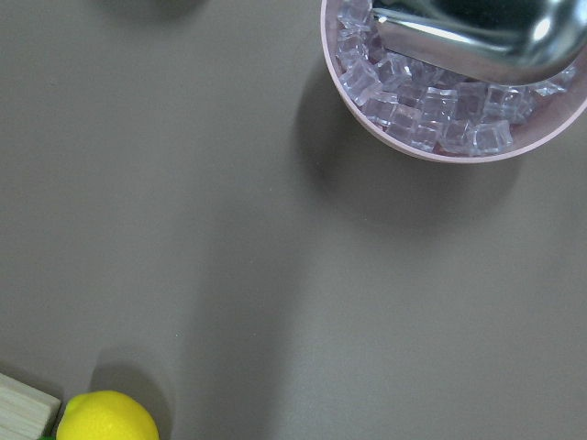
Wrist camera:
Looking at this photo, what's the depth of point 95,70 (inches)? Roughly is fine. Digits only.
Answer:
16
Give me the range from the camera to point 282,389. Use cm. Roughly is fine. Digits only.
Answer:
38
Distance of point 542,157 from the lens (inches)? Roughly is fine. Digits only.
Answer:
15
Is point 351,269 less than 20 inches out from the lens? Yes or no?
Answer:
yes
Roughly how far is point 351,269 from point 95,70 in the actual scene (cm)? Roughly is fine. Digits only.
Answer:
31
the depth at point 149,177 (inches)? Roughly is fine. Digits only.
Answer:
16
